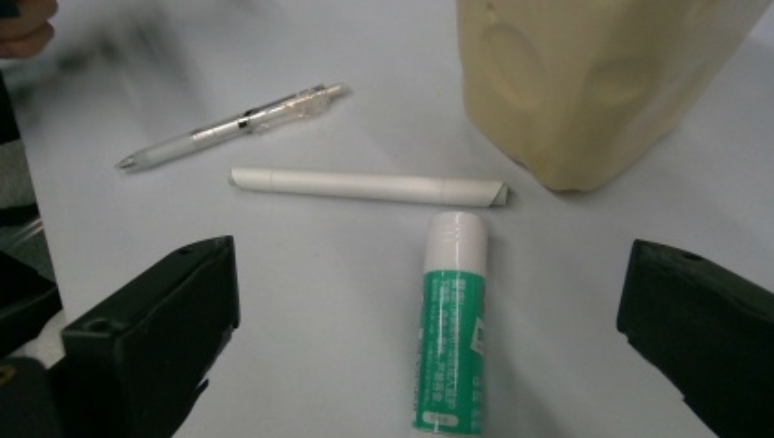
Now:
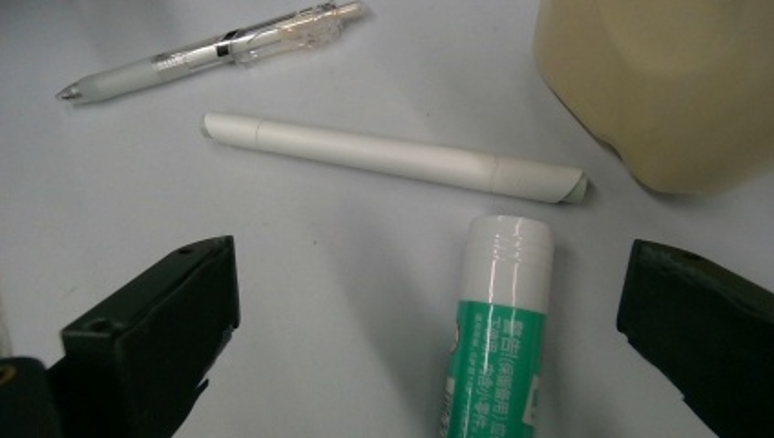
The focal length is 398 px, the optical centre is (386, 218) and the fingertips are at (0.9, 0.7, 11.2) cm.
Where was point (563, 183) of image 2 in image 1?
[490, 190]
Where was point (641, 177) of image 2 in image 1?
[545, 183]
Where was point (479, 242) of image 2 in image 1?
[432, 231]
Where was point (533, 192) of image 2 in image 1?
[471, 199]
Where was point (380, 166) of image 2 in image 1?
[362, 193]
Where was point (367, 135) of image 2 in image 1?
[352, 172]
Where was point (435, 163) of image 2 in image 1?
[401, 186]
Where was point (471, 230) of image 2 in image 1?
[428, 228]
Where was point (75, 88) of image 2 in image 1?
[131, 159]
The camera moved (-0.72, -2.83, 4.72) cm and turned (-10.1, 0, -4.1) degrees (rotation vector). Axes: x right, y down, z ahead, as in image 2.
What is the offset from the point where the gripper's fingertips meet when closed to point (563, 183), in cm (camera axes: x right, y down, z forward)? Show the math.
Match in image 1: (490, 190)
Lens distortion: small
Corrected for the turn = (490, 190) rotated by (10.1, 0, 4.1) degrees = (497, 126)
Parallax in x = 497 - 563 = -66 px
Pixels from centre = 497 - 386 = 111 px
Depth = (focal length × move right - pixels from centre × move ahead) / parallax = (398 × (-0.72) - 111 × 4.72) / (-66) = (-286.56 - 523.92) / (-66) = -810.48 / (-66) = 12.3 cm
Right of the camera = (x - centre x) × depth / focal length = (563 - 386) × 12.3 / 398 = 5.5 cm
Down from the camera = (y - centre y) × depth / focal length = (183 - 218) × 12.3 / 398 = -1.1 cm
From the fingertips = (right, down, depth) - fingertips = (5.5, -1.1, 12.3) - (0.9, 0.7, 11.2) = (4.6, -1.8, 1.1) cm
Between the fingers? no
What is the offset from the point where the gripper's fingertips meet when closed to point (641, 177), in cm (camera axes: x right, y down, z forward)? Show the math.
Match in image 1: (545, 183)
Lens distortion: small
Corrected for the turn = (545, 183) rotated by (10.1, 0, 4.1) degrees = (554, 122)
Parallax in x = 554 - 641 = -87 px
Pixels from centre = 554 - 386 = 168 px
Depth = (focal length × move right - pixels from centre × move ahead) / parallax = (398 × (-0.72) - 168 × 4.72) / (-87) = (-286.56 - 792.96) / (-87) = -1079.52 / (-87) = 12.4 cm
Right of the camera = (x - centre x) × depth / focal length = (641 - 386) × 12.4 / 398 = 7.9 cm
Down from the camera = (y - centre y) × depth / focal length = (177 - 218) × 12.4 / 398 = -1.3 cm
From the fingertips = (right, down, depth) - fingertips = (7.9, -1.3, 12.4) - (0.9, 0.7, 11.2) = (7.0, -2.0, 1.2) cm
Between the fingers? no
